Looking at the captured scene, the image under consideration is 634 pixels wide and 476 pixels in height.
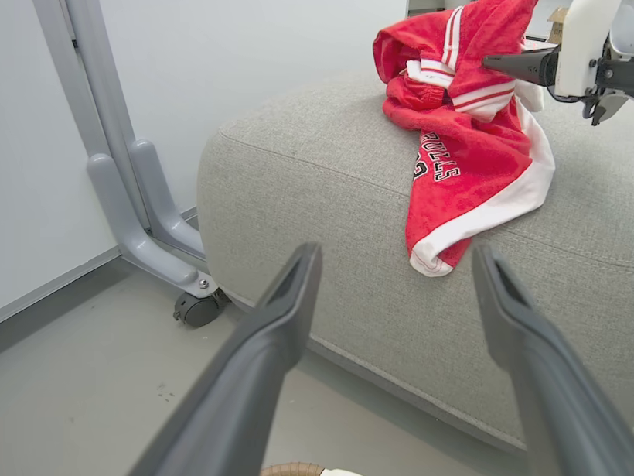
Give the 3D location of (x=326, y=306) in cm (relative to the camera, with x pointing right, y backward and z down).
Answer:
(1.2, -42.1, 7.5)

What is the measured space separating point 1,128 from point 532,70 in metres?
0.611

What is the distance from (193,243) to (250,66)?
1.232 ft

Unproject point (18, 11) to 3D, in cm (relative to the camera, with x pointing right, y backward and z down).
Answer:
(-35.3, -49.0, -27.0)

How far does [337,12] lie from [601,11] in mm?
847

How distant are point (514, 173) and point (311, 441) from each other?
0.405 metres

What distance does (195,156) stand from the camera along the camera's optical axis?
29.98 inches

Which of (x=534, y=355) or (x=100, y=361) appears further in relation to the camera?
(x=100, y=361)

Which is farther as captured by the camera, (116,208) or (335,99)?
(116,208)

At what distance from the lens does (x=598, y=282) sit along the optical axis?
0.257 meters

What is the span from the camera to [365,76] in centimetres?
53.3

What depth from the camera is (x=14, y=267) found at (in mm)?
587

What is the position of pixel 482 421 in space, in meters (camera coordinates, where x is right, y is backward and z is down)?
(0.169, -0.366, 0.189)

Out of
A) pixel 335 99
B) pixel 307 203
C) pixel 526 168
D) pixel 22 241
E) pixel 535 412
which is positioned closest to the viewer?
pixel 535 412

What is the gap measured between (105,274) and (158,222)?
146mm

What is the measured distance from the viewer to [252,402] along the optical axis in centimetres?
6.7

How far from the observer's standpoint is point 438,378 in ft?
1.209

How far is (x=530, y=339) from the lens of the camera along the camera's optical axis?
0.069 m

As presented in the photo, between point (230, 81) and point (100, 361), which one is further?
point (230, 81)

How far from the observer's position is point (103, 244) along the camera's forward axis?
0.682m

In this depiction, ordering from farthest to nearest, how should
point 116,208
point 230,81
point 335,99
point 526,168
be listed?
point 230,81, point 116,208, point 335,99, point 526,168

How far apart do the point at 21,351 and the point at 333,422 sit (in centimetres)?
47.8

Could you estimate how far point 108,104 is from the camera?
61.3 cm
